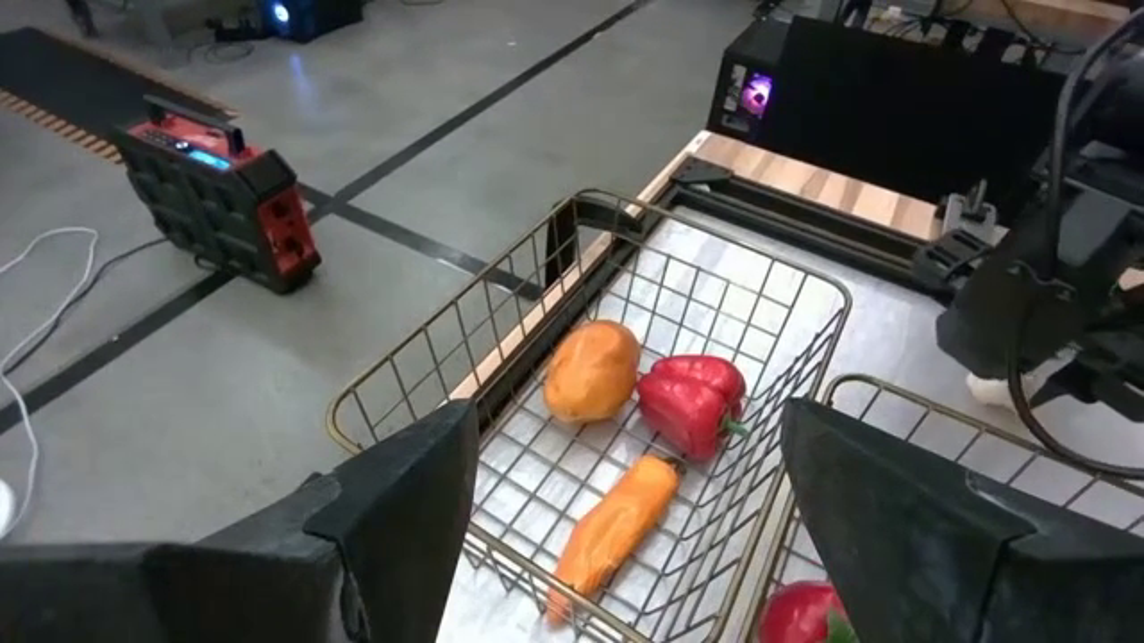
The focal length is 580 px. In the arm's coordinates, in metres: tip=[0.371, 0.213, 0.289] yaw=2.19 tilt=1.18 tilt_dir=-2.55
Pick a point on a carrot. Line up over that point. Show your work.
Carrot: at (608, 520)
Spot straight below the gripper: below the image
Gap right in the image ≈ 0.025 m
Gap up in the image ≈ 0.115 m
Image right, in the arm's axes = (cos(yaw), sin(yaw)) = (cos(2.19), sin(2.19)) = (-0.580, 0.814)
Image up, in the arm's axes = (-sin(yaw), cos(yaw)) = (-0.814, -0.580)
Move = gap right × image right + gap up × image up = 0.025 × (-0.580, 0.814) + 0.115 × (-0.814, -0.580) = (-0.108, -0.046) m
Goal = tip + move = (0.371, 0.213) + (-0.108, -0.046) = (0.263, 0.167) m
Distance to move = √((-0.108)² + (-0.046)²) = 0.117 m
Lined up already (within 0.02 m)? 0.117 ≥ 0.02, so no
